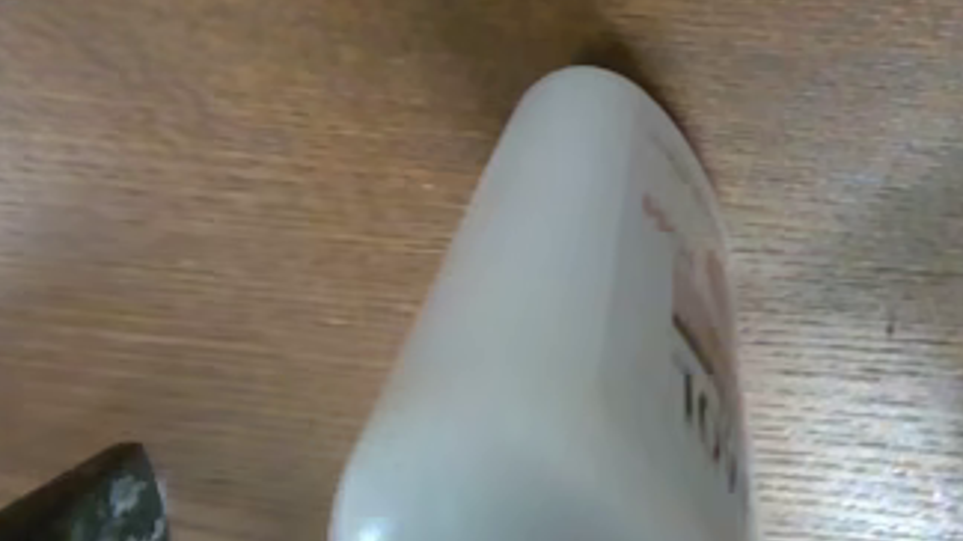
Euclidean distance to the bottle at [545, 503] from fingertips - 30 mm
